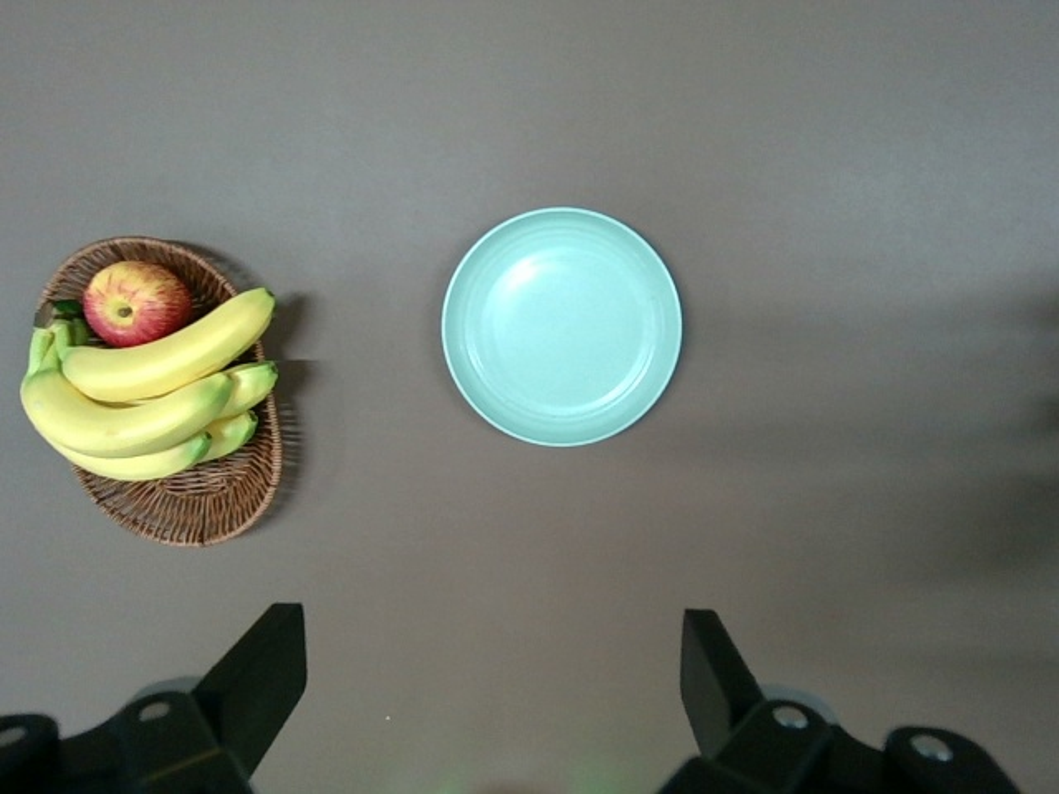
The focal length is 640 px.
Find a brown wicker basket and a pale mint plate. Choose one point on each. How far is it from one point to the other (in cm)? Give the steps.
Brown wicker basket: pixel (204, 505), depth ~ 60.5 cm
Pale mint plate: pixel (560, 315), depth ~ 54.9 cm
Difference across the image ~ 37.7 cm
Depth difference = 60.5 - 54.9 = 5.6 cm
Total distance = sqrt(difference across the image**2 + depth difference**2) = sqrt(37.7**2 + 5.6**2) = 38.1 cm
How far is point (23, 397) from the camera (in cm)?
51.7
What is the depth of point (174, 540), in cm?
59.5
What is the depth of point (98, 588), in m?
0.645
